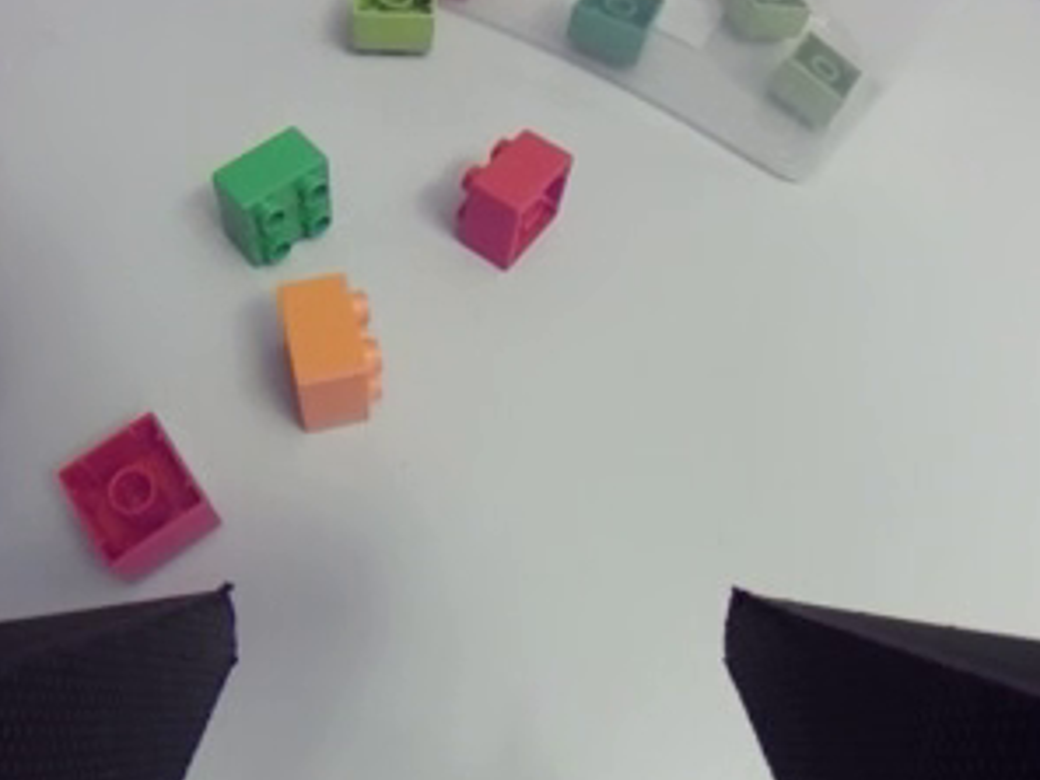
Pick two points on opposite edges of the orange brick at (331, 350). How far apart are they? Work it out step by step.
Actual span: about 2.3 cm
Endpoints: (288, 359), (374, 342)
Apparent span = sqrt((374 - 288)^2 + (359 - 342)^2) = 88 px
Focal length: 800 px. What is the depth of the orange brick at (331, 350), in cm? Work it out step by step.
Distance from the camera = focal length * actual span / apparent span = 800 * 2.3 / 88 = 20.9 cm
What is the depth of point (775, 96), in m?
0.264
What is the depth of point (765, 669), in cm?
9.1
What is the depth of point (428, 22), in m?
0.282
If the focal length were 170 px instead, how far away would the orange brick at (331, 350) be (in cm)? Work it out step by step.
Distance from the camera = focal length * actual span / apparent span = 170 * 2.3 / 88 = 4.4 cm
